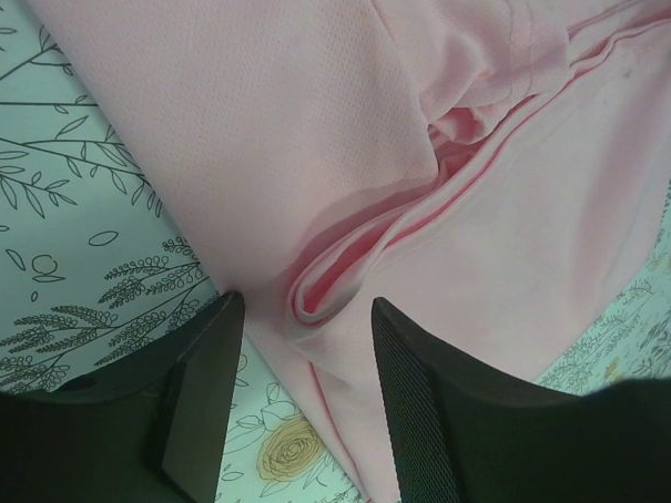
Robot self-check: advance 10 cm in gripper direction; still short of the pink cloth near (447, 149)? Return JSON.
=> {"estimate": false}
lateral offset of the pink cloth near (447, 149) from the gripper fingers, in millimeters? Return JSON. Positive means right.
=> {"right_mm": 55}
